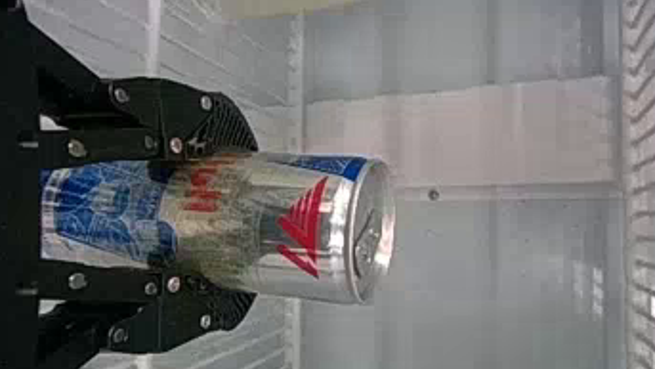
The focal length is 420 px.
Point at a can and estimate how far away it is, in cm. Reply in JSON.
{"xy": [274, 222], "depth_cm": 13.1}
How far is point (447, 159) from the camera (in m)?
0.355
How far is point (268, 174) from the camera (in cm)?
13.9
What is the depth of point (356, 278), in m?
0.133
